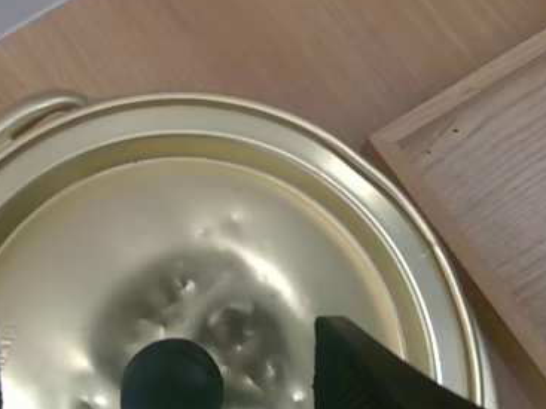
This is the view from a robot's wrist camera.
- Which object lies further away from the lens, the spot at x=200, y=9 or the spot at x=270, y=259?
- The spot at x=200, y=9 is deeper.
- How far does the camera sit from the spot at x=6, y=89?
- 0.272 m from the camera.
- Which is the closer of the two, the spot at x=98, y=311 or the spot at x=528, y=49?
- I'd say the spot at x=98, y=311.
